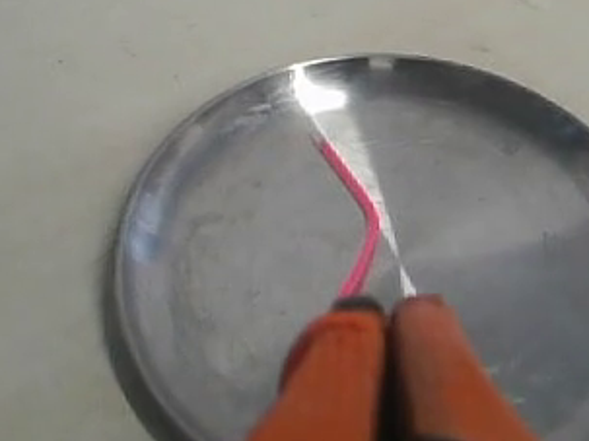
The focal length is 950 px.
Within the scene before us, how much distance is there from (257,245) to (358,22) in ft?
0.58

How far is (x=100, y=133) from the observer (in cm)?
50.3

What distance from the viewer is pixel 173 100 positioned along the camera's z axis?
1.702 ft

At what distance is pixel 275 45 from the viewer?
0.55 meters

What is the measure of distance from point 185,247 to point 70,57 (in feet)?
0.51

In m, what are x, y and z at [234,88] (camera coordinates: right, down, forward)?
(-0.031, -0.068, 0.494)

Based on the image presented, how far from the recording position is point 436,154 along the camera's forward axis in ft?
1.59

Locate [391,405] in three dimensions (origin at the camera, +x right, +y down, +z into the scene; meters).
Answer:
(0.010, 0.019, 0.100)

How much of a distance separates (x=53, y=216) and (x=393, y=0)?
9.52 inches

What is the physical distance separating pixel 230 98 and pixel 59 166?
0.09 metres

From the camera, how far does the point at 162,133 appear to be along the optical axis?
50.4cm

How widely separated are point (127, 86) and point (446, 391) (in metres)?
0.45

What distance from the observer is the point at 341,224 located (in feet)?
1.50

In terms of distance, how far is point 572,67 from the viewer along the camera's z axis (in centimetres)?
53.9

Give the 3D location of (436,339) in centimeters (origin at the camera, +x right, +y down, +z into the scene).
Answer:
(1.5, 1.3, 10.5)

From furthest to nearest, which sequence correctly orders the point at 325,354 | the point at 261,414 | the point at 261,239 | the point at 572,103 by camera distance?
the point at 572,103, the point at 261,239, the point at 261,414, the point at 325,354

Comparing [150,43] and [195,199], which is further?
[150,43]

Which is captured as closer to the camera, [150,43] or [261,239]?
[261,239]

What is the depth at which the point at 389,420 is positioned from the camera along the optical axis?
10.1 centimetres

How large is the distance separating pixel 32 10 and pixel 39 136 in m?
0.10

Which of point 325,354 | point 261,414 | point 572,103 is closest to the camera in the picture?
point 325,354

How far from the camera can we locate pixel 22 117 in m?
0.51
